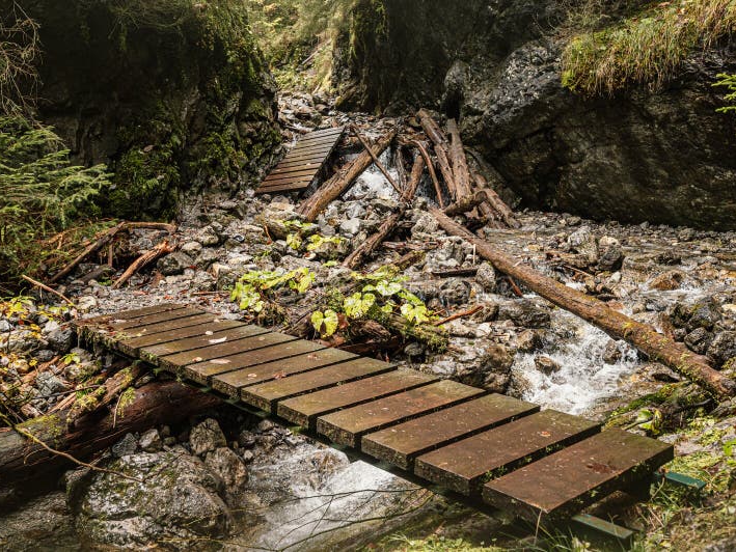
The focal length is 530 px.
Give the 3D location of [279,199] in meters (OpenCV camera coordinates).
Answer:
(-1.86, -1.61, 11.23)

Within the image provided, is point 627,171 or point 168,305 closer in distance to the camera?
point 168,305

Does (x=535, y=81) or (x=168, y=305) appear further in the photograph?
(x=535, y=81)

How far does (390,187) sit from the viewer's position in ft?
40.8

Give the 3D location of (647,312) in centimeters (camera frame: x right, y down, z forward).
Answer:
(326, 43, 617)

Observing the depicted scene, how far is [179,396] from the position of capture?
422cm

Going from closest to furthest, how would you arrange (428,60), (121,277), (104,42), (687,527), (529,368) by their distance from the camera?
(687,527) → (529,368) → (121,277) → (104,42) → (428,60)

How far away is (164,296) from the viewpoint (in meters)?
6.31

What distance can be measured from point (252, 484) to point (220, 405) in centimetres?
80

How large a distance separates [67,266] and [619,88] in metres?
9.18

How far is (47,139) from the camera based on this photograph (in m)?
6.43

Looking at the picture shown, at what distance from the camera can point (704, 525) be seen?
5.87 feet

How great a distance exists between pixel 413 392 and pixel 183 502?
1698 millimetres

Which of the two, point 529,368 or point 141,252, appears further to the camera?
point 141,252

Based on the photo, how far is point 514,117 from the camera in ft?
36.9

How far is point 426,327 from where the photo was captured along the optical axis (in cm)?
516

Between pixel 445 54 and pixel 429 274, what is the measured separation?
897 cm

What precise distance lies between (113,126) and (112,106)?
1.06 ft

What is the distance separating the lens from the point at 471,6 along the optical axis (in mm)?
13080

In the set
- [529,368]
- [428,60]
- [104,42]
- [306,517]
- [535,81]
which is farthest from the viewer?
[428,60]

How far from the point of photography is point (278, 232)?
8.79 m

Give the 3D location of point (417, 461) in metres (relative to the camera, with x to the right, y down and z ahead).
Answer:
(0.21, 0.79, 2.27)

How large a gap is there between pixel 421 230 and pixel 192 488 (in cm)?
668
